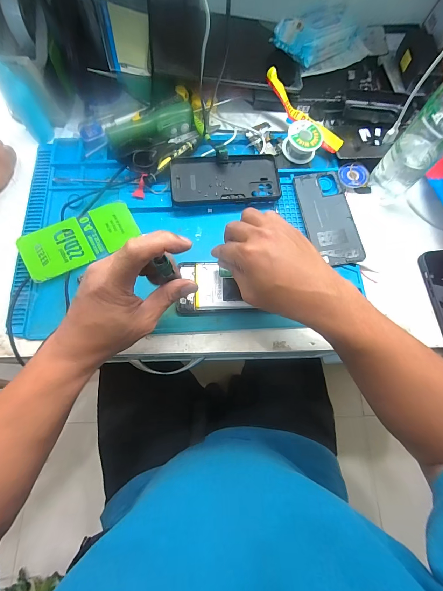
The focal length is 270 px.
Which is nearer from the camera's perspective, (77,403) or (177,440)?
(177,440)

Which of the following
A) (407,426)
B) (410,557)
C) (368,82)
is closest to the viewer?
(410,557)

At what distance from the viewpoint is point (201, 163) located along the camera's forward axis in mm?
408

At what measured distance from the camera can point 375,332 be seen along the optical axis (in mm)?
254

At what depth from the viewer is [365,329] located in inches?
9.90

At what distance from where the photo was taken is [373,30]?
0.486 m

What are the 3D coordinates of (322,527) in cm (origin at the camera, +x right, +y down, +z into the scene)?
(8.9, 20.4, 23.5)

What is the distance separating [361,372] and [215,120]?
452mm

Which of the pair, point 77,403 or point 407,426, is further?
point 77,403

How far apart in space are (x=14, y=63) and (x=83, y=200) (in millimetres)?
192

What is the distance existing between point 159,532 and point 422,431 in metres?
0.276

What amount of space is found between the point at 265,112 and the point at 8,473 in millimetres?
601

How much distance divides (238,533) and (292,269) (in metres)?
0.247

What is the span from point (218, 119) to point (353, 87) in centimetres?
25.0

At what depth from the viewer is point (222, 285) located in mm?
361

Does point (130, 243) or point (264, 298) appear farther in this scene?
point (264, 298)

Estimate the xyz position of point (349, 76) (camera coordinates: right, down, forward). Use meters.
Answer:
(0.228, -0.389, 0.473)

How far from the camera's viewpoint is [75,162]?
42.0cm

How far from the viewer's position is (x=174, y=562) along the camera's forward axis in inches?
8.65

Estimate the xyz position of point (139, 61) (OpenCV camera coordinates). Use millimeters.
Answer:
(-128, -364, 415)

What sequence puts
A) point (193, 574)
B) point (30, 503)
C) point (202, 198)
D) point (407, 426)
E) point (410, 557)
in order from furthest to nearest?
point (30, 503)
point (202, 198)
point (407, 426)
point (410, 557)
point (193, 574)

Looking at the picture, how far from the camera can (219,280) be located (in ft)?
1.193

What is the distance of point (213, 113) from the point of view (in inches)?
18.21
